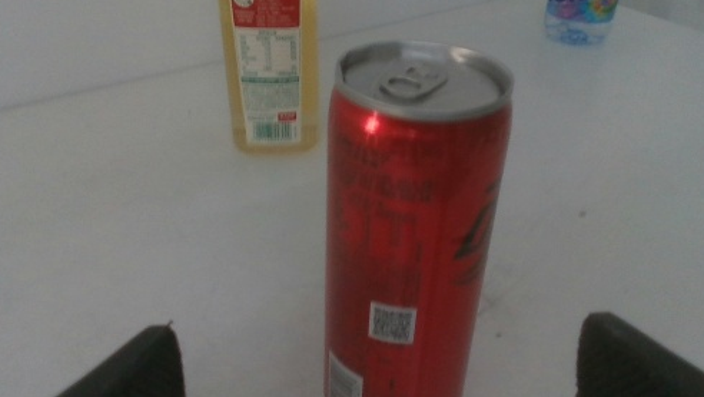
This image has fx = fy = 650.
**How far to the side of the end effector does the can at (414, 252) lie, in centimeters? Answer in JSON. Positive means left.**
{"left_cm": -1.4}

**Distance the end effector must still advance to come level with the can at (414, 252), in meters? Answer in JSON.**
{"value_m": 0.078}

